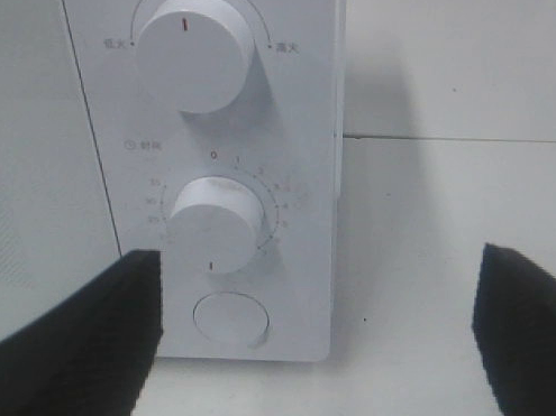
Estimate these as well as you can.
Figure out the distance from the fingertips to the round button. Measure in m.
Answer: 0.159 meters
